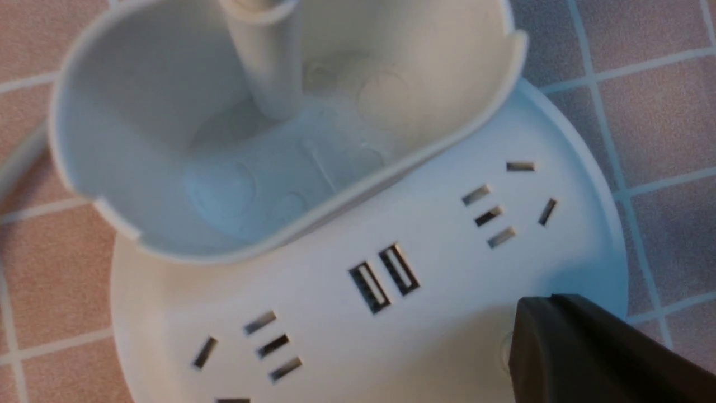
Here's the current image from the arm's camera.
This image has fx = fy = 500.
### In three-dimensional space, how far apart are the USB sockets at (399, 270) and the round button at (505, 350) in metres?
0.031

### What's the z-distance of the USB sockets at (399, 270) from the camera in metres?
0.118

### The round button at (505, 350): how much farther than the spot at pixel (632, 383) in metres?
0.033

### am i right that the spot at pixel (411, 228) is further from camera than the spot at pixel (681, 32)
No

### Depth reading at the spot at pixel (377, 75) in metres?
0.128

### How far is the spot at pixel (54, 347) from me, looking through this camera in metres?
0.137

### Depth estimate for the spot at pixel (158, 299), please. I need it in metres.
0.112

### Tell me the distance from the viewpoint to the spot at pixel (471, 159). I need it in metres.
0.122

